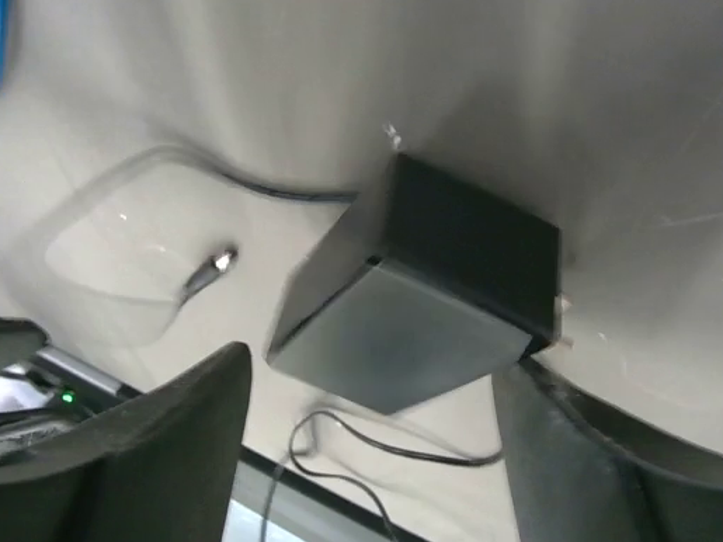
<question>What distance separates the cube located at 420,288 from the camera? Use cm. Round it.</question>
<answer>11 centimeters.</answer>
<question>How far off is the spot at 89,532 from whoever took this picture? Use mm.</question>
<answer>66 millimeters.</answer>
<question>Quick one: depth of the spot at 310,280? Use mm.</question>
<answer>145 millimeters.</answer>
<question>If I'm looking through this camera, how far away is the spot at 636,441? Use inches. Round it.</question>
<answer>3 inches.</answer>
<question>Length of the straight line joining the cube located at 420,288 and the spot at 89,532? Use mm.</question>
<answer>67 millimeters.</answer>
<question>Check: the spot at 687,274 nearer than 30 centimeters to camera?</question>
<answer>Yes.</answer>
